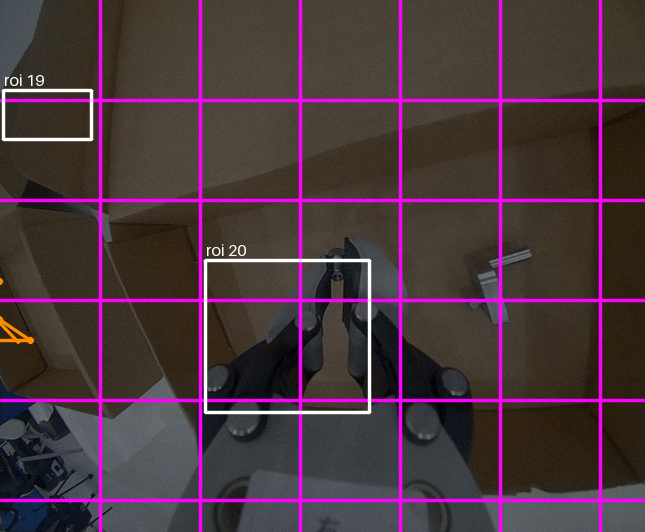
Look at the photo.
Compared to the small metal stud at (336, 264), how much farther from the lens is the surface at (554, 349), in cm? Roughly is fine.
4 cm.

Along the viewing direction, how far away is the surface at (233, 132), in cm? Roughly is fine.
12 cm.

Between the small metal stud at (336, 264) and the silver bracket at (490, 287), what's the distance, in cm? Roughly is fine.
10 cm.

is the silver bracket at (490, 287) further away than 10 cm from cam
Yes.

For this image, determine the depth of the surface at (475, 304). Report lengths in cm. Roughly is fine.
16 cm.

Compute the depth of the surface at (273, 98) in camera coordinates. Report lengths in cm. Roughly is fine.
11 cm.

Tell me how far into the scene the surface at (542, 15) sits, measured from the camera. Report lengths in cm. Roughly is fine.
8 cm.

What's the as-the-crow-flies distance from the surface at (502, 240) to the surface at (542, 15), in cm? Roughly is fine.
12 cm.

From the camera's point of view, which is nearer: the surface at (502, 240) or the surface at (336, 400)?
The surface at (502, 240).

